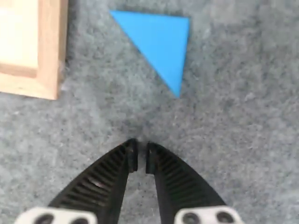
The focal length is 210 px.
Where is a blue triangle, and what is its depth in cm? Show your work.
Location: (161, 40)
Opposite edges: (143, 54), (188, 18)
Size in the image = √((188 - 143)² + (54 - 18)²) = 58 px
Physical size ≈ 2.4 cm
Distance = focal length · physical size / size in the image = 210 · 2.4 / 58 = 8.7 cm
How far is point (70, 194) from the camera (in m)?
0.08
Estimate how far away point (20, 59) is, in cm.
9.8
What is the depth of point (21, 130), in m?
0.11
